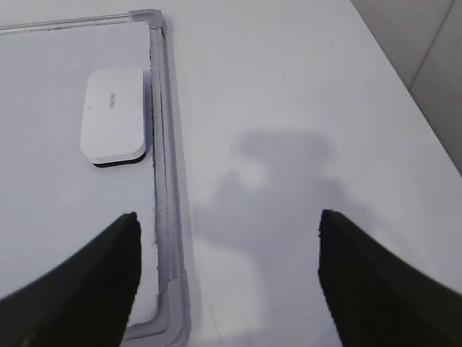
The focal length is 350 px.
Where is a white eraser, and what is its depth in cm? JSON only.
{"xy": [112, 140], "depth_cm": 35.6}
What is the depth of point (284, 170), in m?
0.378
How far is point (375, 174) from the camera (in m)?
0.374
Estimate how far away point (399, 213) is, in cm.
34.7
